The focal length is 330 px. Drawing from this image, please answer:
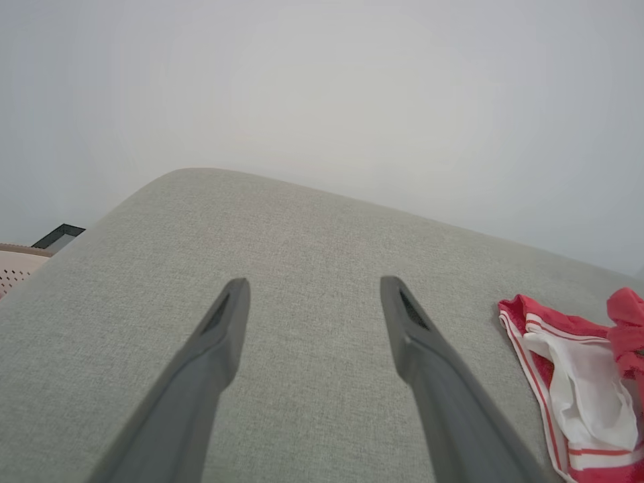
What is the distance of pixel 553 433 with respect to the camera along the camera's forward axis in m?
0.243

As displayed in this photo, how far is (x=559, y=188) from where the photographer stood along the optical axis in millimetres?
633

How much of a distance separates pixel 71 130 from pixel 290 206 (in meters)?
0.586

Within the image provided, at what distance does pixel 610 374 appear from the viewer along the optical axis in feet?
0.882

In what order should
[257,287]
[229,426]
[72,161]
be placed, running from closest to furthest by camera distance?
[229,426]
[257,287]
[72,161]

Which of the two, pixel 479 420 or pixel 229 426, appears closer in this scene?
pixel 479 420

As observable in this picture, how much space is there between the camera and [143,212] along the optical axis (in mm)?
365

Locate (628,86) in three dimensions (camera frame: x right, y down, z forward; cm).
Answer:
(50.5, -25.4, 51.0)

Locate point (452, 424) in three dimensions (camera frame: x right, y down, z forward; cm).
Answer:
(2.5, 3.5, 6.3)

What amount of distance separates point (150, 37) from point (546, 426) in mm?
752

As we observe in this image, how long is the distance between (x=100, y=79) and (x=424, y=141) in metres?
0.630

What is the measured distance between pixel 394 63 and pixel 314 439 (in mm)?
543

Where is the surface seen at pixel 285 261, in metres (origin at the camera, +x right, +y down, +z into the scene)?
(-0.038, 0.021, 0.338)

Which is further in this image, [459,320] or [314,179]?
[314,179]

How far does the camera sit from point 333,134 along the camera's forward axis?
614mm

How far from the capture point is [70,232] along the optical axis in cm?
82.7

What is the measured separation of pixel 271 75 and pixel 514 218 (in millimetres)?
561

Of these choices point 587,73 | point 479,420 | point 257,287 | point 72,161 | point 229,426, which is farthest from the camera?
point 72,161

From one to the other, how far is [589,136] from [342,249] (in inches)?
21.05

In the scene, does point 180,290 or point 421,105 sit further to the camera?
point 421,105

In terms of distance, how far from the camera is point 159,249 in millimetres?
322

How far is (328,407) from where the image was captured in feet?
0.763

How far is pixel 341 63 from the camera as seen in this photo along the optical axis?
1.774 feet
